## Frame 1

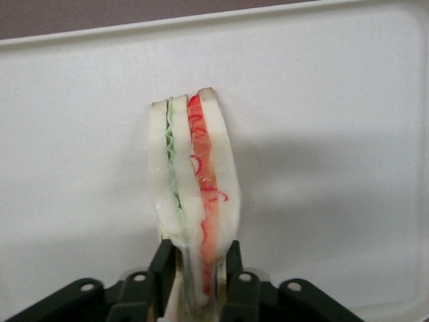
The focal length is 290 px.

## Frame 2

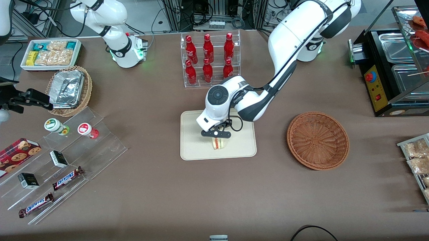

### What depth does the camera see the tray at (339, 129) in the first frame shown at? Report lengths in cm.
21.5

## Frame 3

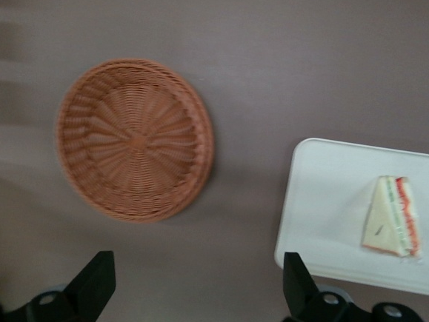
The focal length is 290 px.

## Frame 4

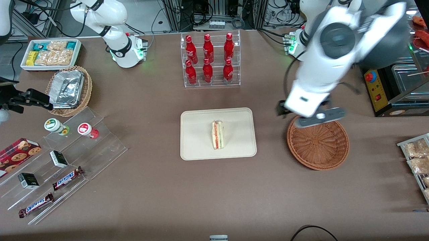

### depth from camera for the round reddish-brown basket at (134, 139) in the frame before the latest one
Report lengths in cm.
55.5

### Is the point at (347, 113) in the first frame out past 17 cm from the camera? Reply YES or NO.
YES

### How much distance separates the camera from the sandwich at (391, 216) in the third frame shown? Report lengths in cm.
52.3

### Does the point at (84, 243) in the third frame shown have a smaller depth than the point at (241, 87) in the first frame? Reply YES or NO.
NO

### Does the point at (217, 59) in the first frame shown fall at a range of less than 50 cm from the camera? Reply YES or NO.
YES

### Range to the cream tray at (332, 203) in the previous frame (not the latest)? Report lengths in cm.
53.4

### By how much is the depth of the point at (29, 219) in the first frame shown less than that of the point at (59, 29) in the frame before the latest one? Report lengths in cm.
32.7

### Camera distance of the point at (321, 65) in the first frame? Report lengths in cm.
20.6

